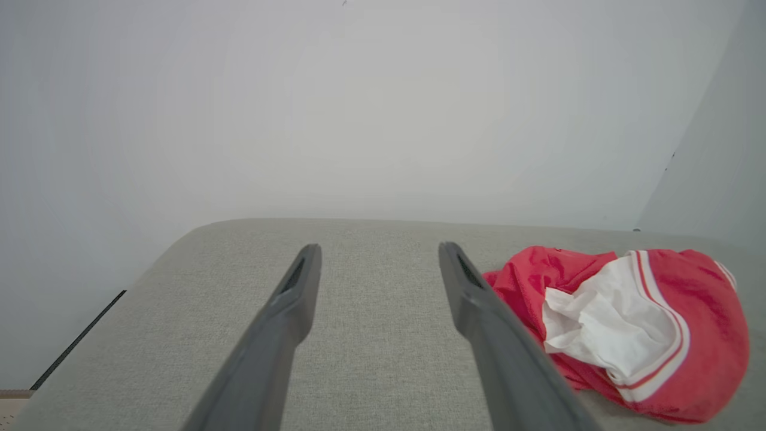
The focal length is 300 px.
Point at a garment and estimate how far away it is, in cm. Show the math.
Location: (634, 318)
Opposite edges: (614, 402), (618, 257)
Size in the image = √((618 − 614)² + (402 − 257)²) = 145 px
Real size ≈ 12.5 cm
Distance from the camera = focal length × real size / size in the image = 300 × 12.5 / 145 = 25.9 cm
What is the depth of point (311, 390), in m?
0.243
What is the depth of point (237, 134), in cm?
57.1
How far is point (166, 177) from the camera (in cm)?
59.9
